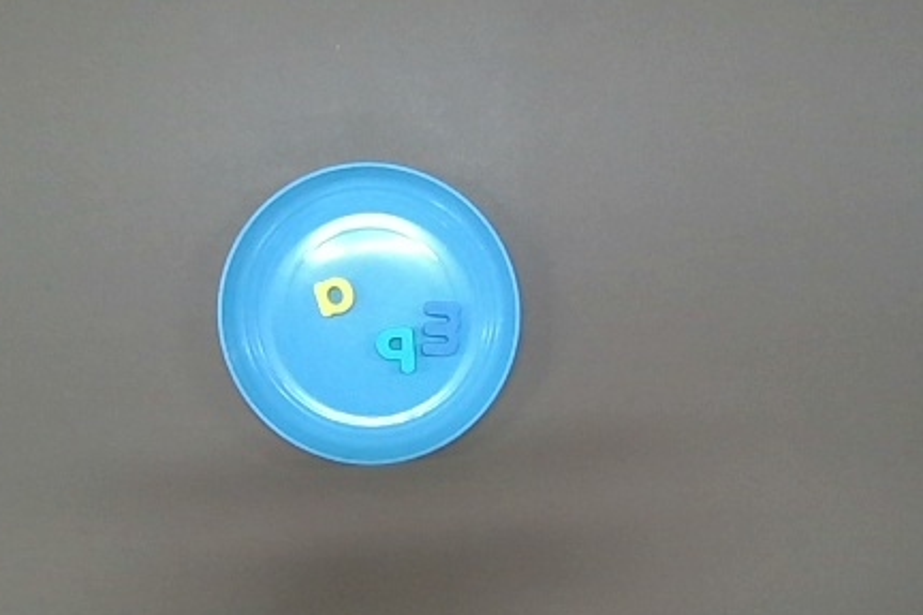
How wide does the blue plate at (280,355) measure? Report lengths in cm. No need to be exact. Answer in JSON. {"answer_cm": 20}
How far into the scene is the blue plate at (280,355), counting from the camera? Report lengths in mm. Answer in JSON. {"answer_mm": 562}
